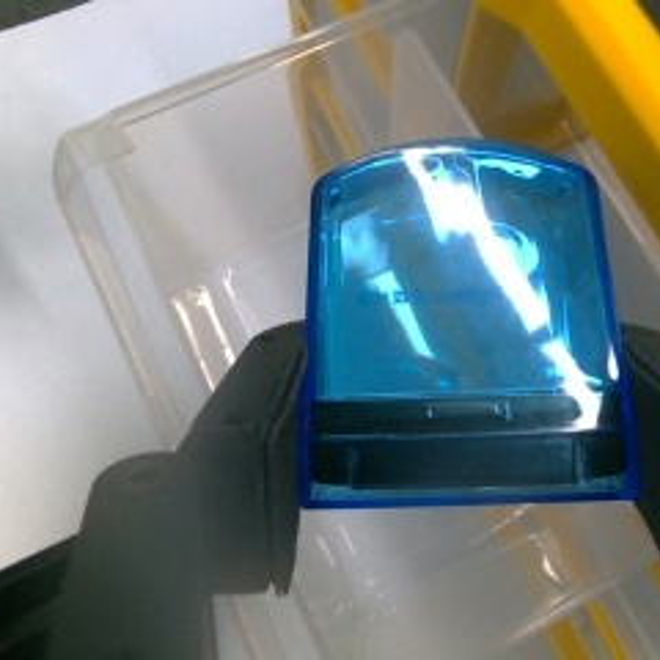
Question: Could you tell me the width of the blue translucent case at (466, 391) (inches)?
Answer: 1.8

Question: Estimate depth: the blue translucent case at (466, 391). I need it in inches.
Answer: 3.3

